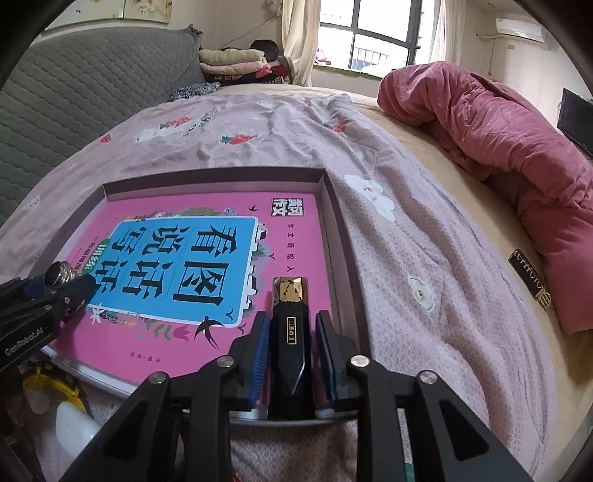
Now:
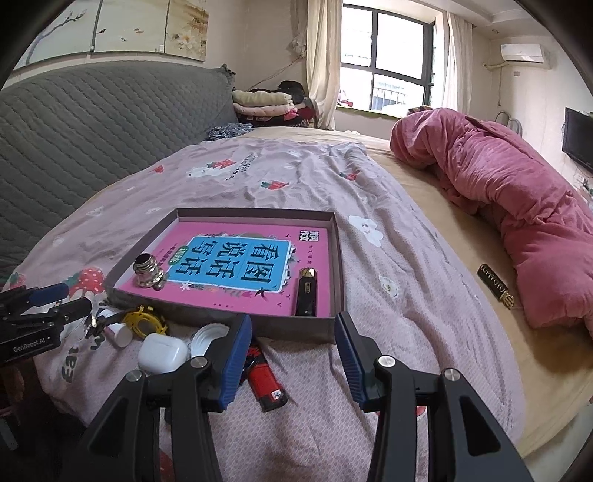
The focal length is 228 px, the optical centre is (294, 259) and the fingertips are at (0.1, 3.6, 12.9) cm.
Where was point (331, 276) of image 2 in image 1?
[331, 284]
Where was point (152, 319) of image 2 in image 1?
[56, 384]
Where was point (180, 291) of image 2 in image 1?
[89, 326]
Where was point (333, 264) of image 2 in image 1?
[332, 258]
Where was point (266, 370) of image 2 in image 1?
out of view
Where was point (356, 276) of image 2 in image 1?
[374, 280]
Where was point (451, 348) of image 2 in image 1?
[505, 387]
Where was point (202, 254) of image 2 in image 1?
[124, 251]
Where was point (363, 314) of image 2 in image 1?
[395, 362]
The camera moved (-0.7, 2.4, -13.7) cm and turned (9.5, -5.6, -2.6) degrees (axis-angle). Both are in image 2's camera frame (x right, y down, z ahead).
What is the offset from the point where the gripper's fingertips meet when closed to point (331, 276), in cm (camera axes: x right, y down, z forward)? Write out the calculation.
In image 1: (331, 284)
Lens distortion: small
With the camera's turn undone = (331, 284) rotated by (-9.5, 5.6, 2.6) degrees = (354, 327)
Parallax in y = 327 - 276 = 51 px
Pixels from centre = 327 - 259 = 68 px
Depth = (focal length * move down - pixels from centre * move ahead) / parallax = (228 * 2.4 - 68 * (-13.7)) / 51 = (547.2 - (-931.6)) / 51 = 1478.8 / 51 = 29.0 cm
Right of the camera = (x - centre x) * depth / focal length = (331 - 294) * 29.0 / 228 = 4.7 cm
Down from the camera = (y - centre y) * depth / focal length = (276 - 259) * 29.0 / 228 = 2.2 cm
Offset = (right, down, depth) - fingertips = (4.7, 2.2, 29.0) - (0.1, 3.6, 12.9) = (4.6, -1.4, 16.1) cm
Is that point where the fingertips would close? no
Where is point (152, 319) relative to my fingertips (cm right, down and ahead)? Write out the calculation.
In image 1: (56, 384)
Lens distortion: too large to triangulate
Estimated depth ~ 20.7 cm
Right of the camera ~ -15.5 cm
Down from the camera ~ 6.6 cm
Offset = (right, down, depth) - fingertips = (-15.5, 6.6, 20.7) - (0.1, 3.6, 12.9) = (-15.6, 3.0, 7.8) cm
Is that point where the fingertips would close? no
